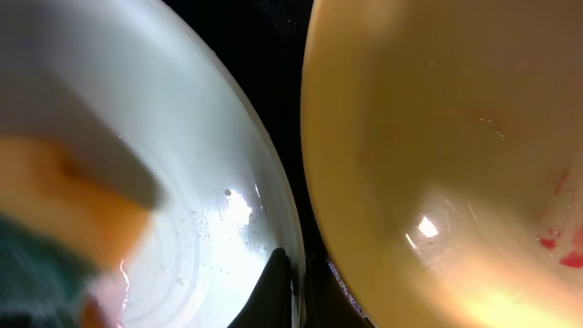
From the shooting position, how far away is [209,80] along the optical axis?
0.287 feet

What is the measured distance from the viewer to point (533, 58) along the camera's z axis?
0.070 m

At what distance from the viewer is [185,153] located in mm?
95

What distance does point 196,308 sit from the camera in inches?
4.29

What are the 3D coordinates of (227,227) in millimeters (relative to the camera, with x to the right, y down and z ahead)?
(-20, 21, 98)

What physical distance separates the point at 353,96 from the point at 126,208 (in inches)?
3.42

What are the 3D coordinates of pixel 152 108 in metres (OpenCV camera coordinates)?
(-0.043, -0.017, 0.093)

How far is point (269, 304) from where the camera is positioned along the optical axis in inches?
2.52

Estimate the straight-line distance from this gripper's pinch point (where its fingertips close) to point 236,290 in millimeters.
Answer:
22

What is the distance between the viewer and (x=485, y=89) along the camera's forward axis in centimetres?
7.4

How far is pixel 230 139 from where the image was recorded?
90 millimetres

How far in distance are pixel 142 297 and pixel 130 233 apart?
1.06 inches

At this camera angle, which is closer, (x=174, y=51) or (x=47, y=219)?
(x=174, y=51)

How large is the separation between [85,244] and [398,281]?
0.369 feet

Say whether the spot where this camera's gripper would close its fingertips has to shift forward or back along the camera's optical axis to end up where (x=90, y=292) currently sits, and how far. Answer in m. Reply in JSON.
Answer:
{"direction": "forward", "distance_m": 0.022}

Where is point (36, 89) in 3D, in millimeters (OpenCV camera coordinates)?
(-82, -24, 95)

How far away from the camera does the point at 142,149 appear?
97mm

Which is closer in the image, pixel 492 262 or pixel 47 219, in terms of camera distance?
pixel 492 262

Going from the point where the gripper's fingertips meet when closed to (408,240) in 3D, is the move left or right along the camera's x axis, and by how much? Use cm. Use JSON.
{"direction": "right", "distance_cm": 3.6}

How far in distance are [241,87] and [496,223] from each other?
82 millimetres

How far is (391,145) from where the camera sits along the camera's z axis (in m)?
0.082

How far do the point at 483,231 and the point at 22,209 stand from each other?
0.156 m

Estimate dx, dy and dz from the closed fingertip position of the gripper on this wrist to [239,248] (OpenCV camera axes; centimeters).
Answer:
(-1.6, -0.6, 0.4)

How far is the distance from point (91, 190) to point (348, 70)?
0.097m
